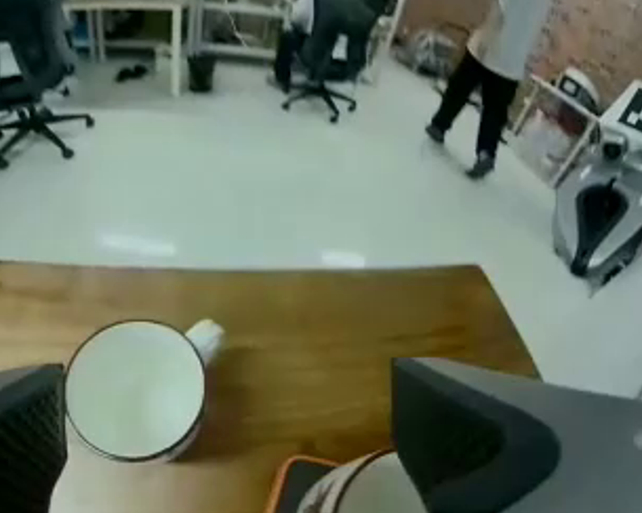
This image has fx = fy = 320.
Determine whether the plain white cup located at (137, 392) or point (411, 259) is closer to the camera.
The nearer one is the plain white cup located at (137, 392).
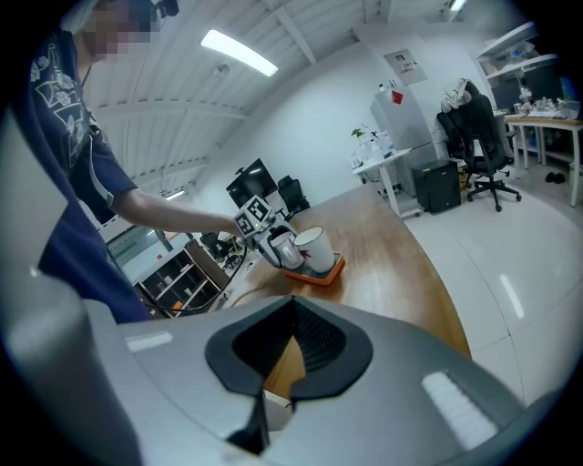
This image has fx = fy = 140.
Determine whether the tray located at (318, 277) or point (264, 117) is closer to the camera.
The nearer one is the tray located at (318, 277).
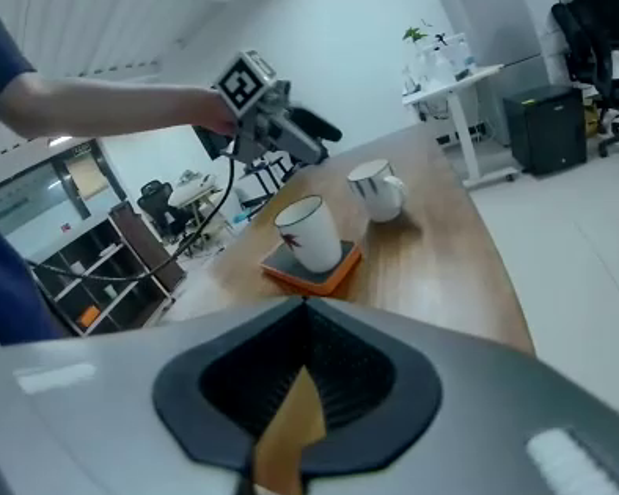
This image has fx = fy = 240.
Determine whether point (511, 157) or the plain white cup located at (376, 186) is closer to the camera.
The nearer one is the plain white cup located at (376, 186).
